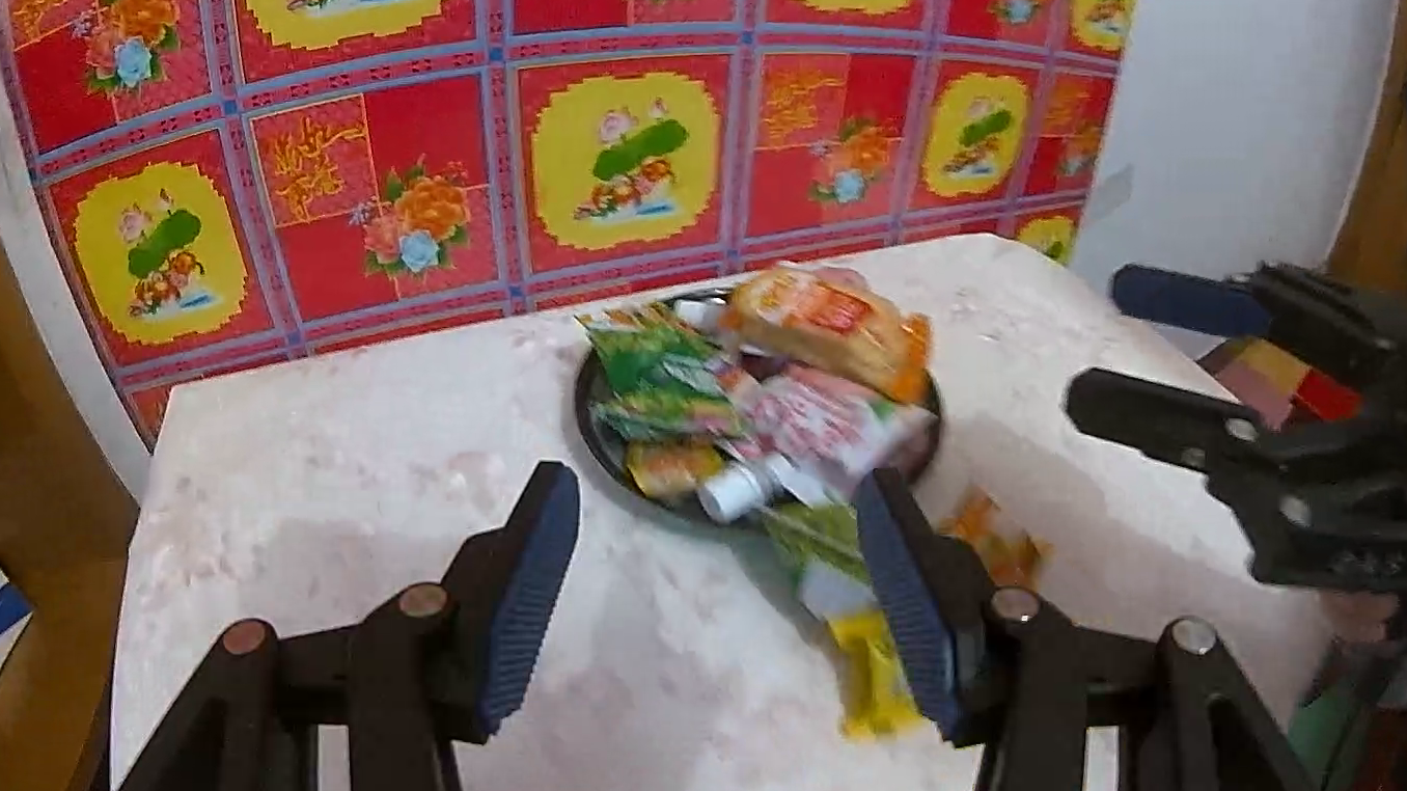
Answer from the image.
To head to the orange cracker pack, should the dark round plate near (597, 447) move down or up in the image?
Up
For the dark round plate near (597, 447), the stationary target, which direction must the orange cracker pack be moved horizontally in the image?
Left
